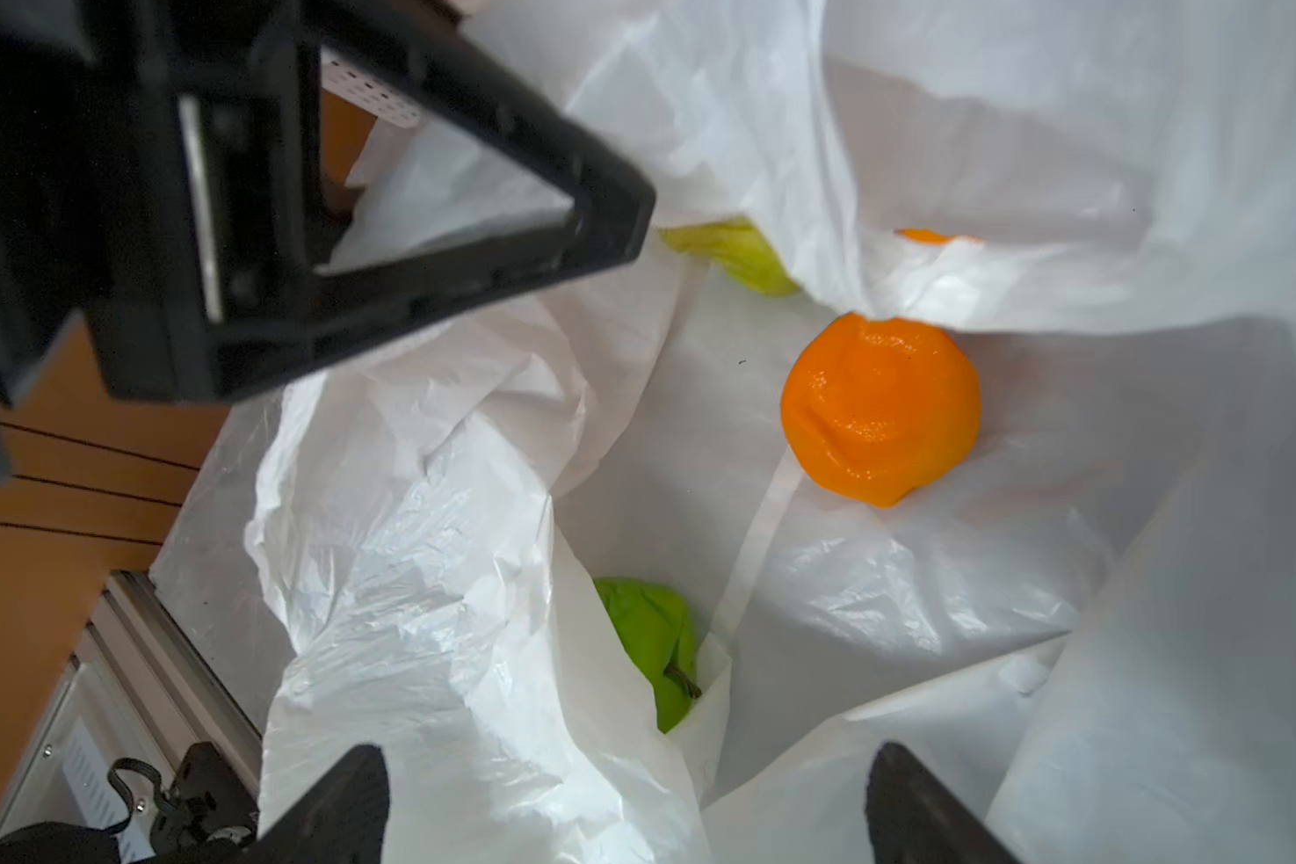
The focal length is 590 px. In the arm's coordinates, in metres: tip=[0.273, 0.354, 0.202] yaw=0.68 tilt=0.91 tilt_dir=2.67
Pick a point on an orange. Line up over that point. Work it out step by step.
Orange: pixel (882, 384)
Spot straight below the gripper: (822, 701)
Gap right in the picture ≈ 0.043 m
Gap up in the picture ≈ 0.108 m
Picture right, in the arm's axes = (cos(yaw), sin(yaw)) = (cos(0.68), sin(0.68)) = (0.778, 0.629)
Picture up, in the arm's axes = (-sin(yaw), cos(yaw)) = (-0.629, 0.778)
Move = gap right × picture right + gap up × picture up = 0.043 × (0.778, 0.629) + 0.108 × (-0.629, 0.778) = (-0.034, 0.111) m
Target = tip + move = (0.273, 0.354) + (-0.034, 0.111) = (0.239, 0.465) m
Length of the move = √((-0.034)² + 0.111²) = 0.116 m
Lined up before moving (within 0.02 m)? 0.116 ≥ 0.02, so no
